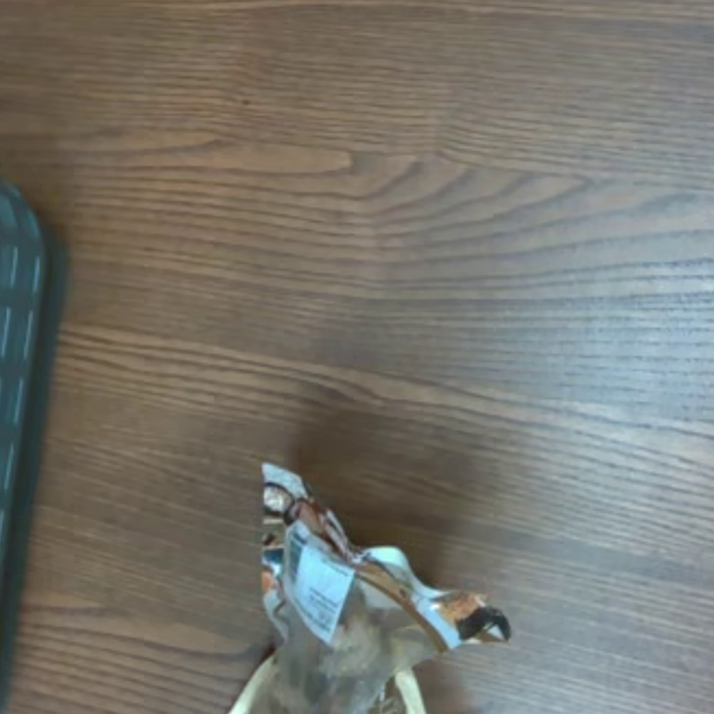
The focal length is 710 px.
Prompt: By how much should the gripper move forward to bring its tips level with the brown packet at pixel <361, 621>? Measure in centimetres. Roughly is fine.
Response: 15 cm

